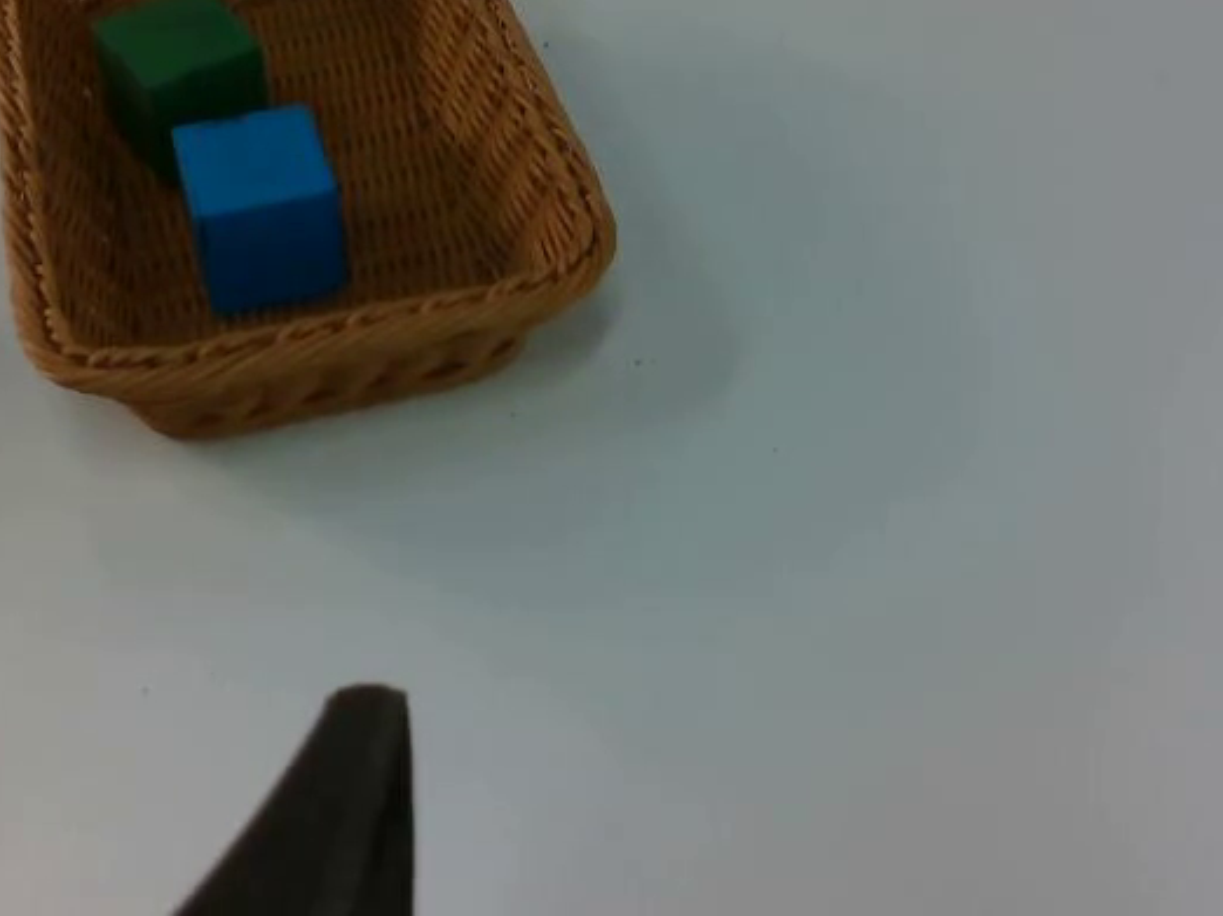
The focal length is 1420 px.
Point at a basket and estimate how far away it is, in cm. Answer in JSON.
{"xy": [312, 366], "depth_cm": 45.3}
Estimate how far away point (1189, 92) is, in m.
0.620
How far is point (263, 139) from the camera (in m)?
0.512
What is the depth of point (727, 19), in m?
0.659
